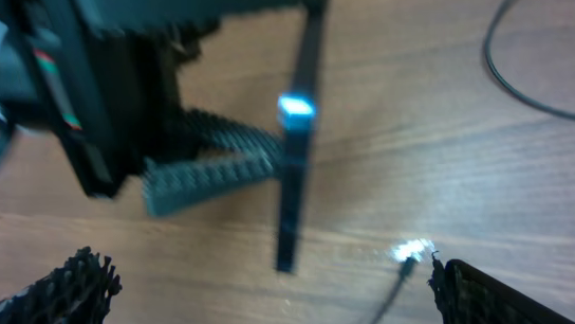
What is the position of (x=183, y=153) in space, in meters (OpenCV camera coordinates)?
(-0.054, -0.005, 0.176)

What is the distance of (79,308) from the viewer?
7.9 cm

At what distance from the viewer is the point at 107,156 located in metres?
0.147

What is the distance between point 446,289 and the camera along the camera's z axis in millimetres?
95

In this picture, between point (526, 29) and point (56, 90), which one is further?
point (526, 29)

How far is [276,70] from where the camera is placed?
479mm

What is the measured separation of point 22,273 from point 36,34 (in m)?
0.648

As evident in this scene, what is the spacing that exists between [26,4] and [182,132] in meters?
0.093

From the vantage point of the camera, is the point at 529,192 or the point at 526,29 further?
the point at 526,29

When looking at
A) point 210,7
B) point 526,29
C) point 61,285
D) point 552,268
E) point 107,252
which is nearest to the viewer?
point 61,285

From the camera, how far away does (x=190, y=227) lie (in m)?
0.472

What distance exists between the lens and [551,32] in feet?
1.178

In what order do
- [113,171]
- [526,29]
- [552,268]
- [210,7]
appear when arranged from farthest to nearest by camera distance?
[526,29] > [552,268] > [113,171] > [210,7]

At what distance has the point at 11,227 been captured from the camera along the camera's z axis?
623 millimetres

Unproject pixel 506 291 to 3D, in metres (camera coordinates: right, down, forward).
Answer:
(0.047, 0.028, 0.075)

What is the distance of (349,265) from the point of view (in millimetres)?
381

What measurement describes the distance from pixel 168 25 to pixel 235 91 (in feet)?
1.297

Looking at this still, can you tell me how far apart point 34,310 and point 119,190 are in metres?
0.106

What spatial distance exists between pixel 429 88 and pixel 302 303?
0.928 feet

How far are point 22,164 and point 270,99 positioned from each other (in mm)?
537

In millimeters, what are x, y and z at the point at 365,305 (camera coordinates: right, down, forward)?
(81, 150, 366)

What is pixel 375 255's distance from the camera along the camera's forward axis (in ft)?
1.225

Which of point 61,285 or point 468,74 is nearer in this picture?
point 61,285
